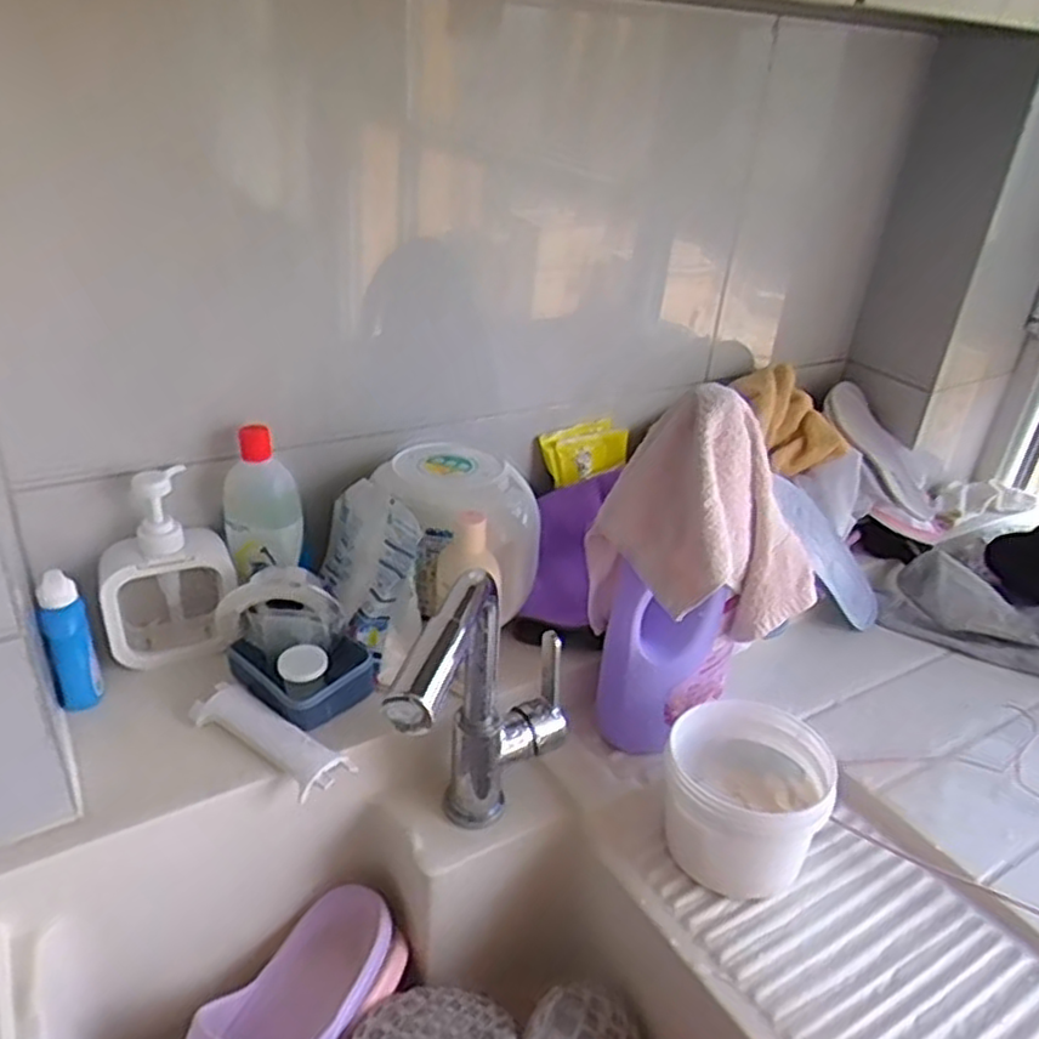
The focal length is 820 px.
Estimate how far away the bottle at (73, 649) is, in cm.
67.1
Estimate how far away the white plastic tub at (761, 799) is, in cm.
64.9
